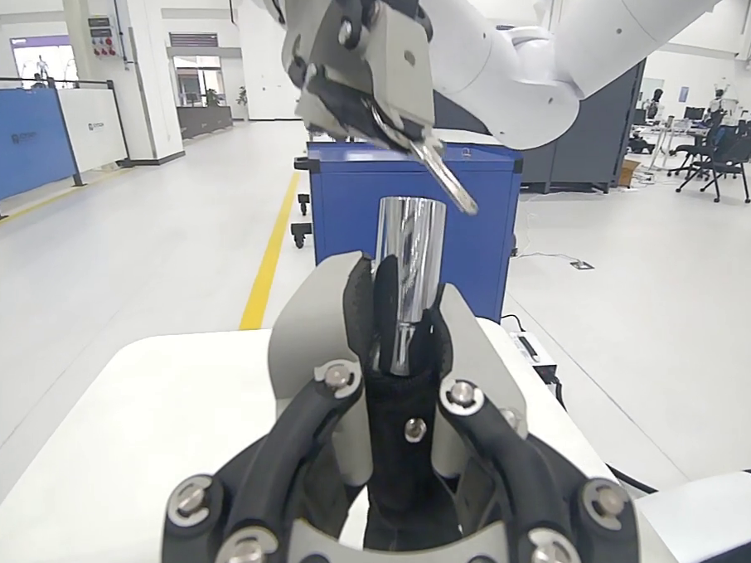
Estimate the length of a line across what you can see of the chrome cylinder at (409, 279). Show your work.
True size ~ 4.8 cm
Edges: (405, 366), (413, 196)
Apparent size = sqrt((413 - 405)**2 + (366 - 196)**2) = 170 px
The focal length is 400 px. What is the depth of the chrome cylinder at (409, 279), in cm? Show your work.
Depth = focal length * true size / apparent size = 400 * 4.8 / 170 = 11.3 cm
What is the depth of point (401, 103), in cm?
13.8
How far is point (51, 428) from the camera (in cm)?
121.0
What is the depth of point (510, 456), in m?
0.07
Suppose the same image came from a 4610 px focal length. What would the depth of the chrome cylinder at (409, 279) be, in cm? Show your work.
Depth = focal length * true size / apparent size = 4610 * 4.8 / 170 = 130.2 cm
